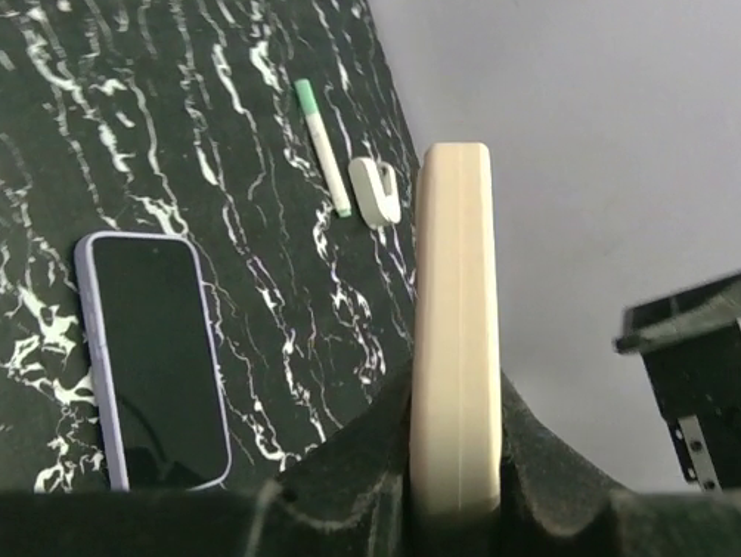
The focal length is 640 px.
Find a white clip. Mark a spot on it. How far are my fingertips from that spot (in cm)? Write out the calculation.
Where the fingertips would meet: at (453, 370), depth: about 14.9 cm
White clip: at (372, 176), depth: about 60.0 cm
Forward = object depth - fingertip depth = 60.0 - 14.9 = 45.1 cm
Right of the fingertips: about -8.3 cm
Down from the fingertips: about -12.8 cm
Straight-line distance = sqrt(forward^2 + right^2 + down^2) = sqrt(45.1^2 + (-8.3)^2 + (-12.8)^2) = 47.6 cm
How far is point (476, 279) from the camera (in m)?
0.10
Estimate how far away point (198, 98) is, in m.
0.44
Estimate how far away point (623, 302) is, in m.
0.78
